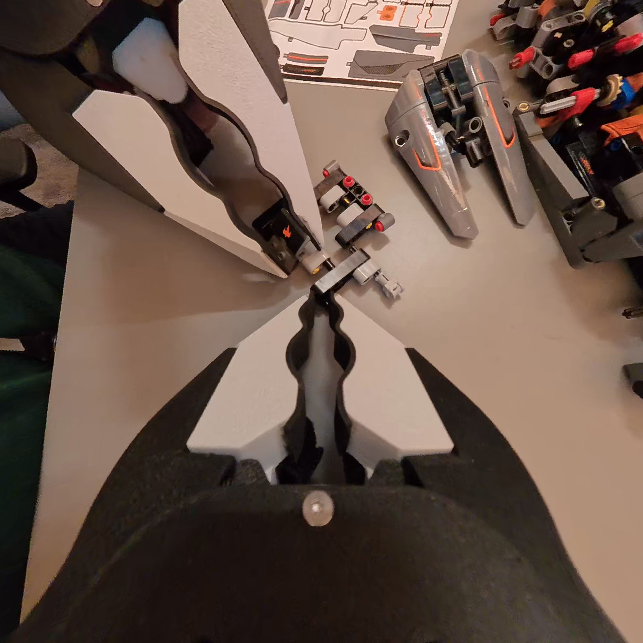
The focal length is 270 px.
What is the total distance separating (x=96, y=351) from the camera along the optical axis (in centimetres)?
17.5

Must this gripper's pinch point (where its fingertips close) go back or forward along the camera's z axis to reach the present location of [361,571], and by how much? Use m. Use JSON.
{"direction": "back", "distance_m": 0.110}

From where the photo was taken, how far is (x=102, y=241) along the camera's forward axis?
7.67 inches

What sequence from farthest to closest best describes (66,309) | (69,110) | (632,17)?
(66,309) → (632,17) → (69,110)

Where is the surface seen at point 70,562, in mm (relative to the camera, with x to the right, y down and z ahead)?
(-42, 41, 46)

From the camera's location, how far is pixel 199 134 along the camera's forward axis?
155mm

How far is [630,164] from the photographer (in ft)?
0.422

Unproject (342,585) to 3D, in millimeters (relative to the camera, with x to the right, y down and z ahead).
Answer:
(3, 40, 41)

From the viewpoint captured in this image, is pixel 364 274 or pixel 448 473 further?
pixel 364 274

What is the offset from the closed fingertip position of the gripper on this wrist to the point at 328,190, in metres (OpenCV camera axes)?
(0.004, -0.063, 0.009)

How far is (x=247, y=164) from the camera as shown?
0.630ft

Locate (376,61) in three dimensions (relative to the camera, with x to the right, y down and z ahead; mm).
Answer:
(40, -188, 195)

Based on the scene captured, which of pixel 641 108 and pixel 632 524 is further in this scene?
pixel 641 108

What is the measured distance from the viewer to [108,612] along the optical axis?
0.038m

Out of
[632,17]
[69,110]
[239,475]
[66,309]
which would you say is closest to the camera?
[239,475]

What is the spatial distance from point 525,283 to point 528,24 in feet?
0.541

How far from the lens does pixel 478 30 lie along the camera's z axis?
7.45 inches

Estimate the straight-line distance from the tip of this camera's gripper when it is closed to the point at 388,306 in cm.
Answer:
3.9

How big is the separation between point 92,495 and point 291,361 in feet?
0.532

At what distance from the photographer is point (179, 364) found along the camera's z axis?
0.165 m

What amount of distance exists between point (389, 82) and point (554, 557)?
0.254m

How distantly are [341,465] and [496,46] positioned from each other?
28.7cm

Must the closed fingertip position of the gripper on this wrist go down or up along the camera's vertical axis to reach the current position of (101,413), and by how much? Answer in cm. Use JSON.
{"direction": "down", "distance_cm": 7.1}

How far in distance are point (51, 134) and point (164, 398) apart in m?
0.131

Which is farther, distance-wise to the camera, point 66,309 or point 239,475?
point 66,309

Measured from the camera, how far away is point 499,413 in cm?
13.5

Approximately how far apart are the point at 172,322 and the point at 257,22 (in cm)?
15.0
